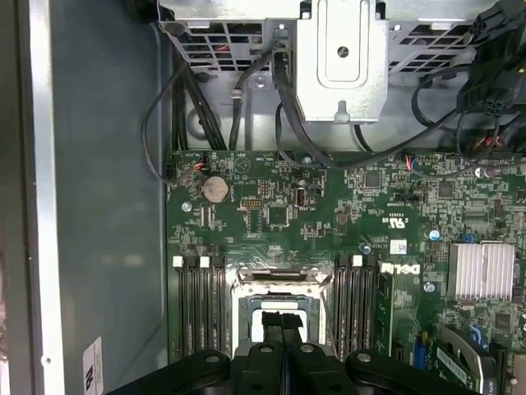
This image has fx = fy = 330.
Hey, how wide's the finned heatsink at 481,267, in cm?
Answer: ~5.0 cm.
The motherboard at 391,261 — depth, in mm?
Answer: ~264 mm.
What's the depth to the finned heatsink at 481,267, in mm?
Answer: ~254 mm.
